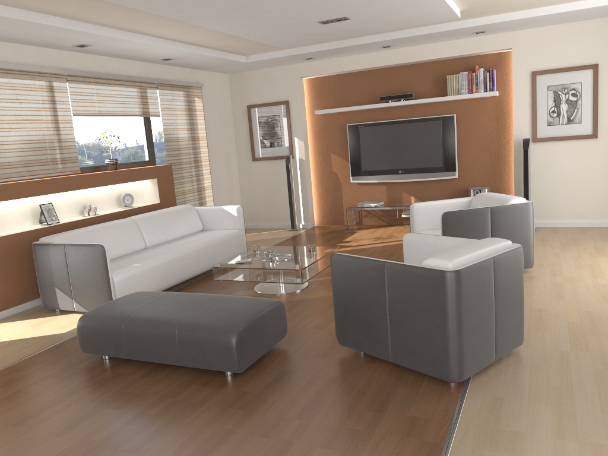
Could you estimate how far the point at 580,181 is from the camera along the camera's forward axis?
6.64 meters

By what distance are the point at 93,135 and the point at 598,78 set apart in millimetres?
6096

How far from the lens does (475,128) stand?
7.28 m

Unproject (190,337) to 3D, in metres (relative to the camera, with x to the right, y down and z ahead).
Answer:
(-0.68, 0.66, 3.16)

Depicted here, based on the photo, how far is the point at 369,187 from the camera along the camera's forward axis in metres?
8.06

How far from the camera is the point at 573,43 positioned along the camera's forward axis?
640 cm

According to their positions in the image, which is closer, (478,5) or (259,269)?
(259,269)

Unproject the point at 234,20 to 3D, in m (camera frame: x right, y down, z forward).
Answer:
(-0.64, -1.91, 4.86)

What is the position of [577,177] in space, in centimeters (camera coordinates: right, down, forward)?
(345, -64, 665)

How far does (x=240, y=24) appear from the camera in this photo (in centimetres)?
502

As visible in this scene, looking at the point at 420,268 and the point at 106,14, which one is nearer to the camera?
the point at 420,268

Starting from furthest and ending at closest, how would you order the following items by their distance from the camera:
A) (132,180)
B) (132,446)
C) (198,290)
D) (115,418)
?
(132,180) > (198,290) > (115,418) > (132,446)

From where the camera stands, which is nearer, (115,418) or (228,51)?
(115,418)

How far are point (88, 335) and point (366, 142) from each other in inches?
210

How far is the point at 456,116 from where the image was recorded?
7353mm

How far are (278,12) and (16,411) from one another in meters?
3.68

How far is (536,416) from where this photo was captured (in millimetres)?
2489

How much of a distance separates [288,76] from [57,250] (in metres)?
4.64

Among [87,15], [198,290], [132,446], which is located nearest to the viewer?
[132,446]

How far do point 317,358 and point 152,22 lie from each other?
360 cm

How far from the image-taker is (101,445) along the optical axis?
255 centimetres

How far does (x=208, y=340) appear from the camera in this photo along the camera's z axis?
3.11 metres

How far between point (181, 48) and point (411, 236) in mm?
3853
